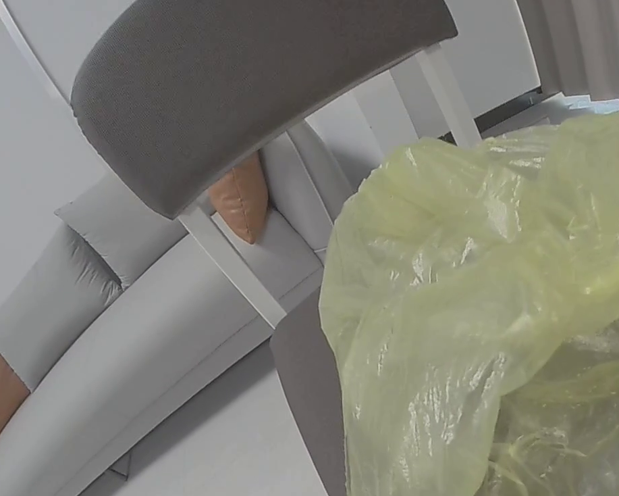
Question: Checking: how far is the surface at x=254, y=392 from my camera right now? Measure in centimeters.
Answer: 107.4

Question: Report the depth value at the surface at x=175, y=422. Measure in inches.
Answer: 48.6

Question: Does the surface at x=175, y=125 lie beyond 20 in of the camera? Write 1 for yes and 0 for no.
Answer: 0

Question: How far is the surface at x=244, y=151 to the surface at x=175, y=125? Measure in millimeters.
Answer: 70

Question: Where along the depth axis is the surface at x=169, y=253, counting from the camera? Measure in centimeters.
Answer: 129.9

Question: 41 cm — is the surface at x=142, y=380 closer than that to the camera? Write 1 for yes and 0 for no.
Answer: 0

